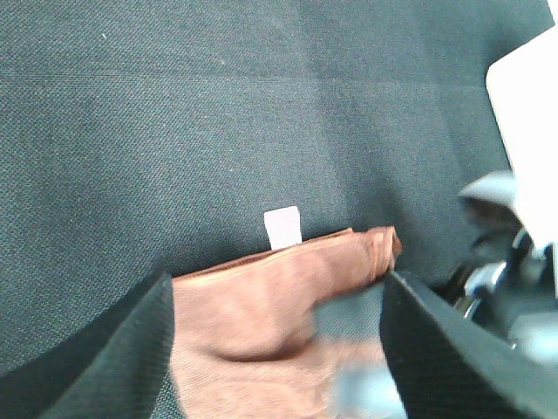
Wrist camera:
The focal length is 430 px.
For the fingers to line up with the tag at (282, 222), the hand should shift 0.6 cm right.
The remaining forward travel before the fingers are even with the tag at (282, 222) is 17.9 cm.
